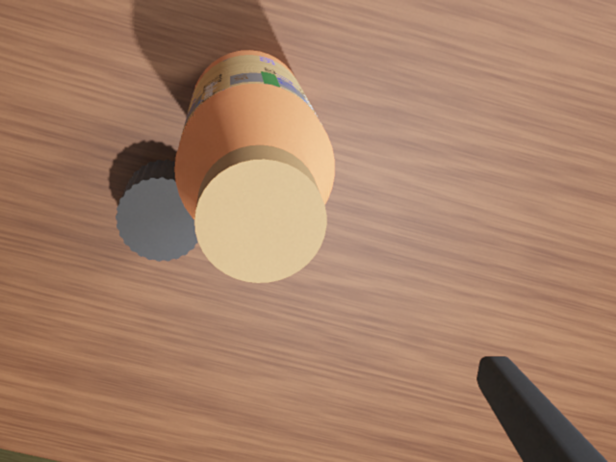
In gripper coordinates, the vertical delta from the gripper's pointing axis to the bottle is 19 mm up.
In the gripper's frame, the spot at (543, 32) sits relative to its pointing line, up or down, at 37 mm up.
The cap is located 165 mm from the end effector's fingertips.
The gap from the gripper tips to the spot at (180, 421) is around 239 mm.
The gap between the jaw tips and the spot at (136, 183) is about 165 mm.
